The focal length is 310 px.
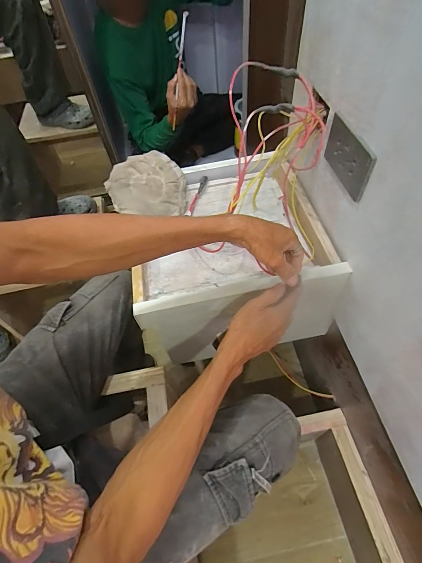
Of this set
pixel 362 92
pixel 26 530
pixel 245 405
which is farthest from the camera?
pixel 245 405

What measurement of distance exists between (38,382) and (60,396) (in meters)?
0.05

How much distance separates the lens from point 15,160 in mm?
722

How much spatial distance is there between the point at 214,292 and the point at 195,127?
1224mm

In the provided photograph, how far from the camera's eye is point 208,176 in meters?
0.70

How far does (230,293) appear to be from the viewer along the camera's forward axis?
1.668 ft

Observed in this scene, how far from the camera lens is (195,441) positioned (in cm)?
36.7

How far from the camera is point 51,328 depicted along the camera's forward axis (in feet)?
1.79

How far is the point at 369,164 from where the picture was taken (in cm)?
41.0

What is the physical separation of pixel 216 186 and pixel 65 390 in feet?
1.64

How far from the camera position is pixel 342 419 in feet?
2.32

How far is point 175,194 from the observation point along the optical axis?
2.163ft

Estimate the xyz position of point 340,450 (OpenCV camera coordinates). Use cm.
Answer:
(28.2, 36.9, 68.3)

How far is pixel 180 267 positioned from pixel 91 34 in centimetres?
100.5

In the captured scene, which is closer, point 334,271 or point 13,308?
point 334,271

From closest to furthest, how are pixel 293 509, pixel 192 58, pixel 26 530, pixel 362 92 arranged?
pixel 26 530
pixel 362 92
pixel 293 509
pixel 192 58

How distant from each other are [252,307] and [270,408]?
157 mm

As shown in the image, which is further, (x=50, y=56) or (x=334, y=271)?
(x=50, y=56)

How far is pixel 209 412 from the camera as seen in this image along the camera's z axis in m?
0.39

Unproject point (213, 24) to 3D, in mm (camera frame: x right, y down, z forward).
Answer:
(11, -1075, 1308)

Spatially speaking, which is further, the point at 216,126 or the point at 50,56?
the point at 216,126

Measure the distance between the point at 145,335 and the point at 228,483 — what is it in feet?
2.26

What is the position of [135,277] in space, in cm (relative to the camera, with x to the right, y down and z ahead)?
(-12.9, -0.7, 53.7)
